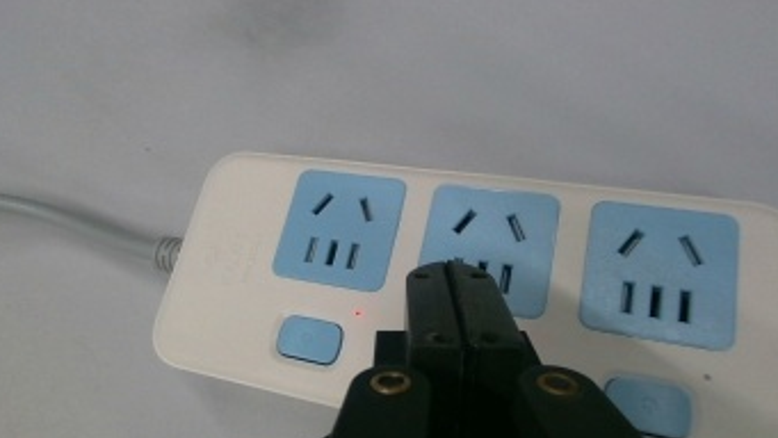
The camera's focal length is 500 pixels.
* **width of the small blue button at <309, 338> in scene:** 1 centimeter
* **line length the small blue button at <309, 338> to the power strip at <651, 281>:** 9 centimeters
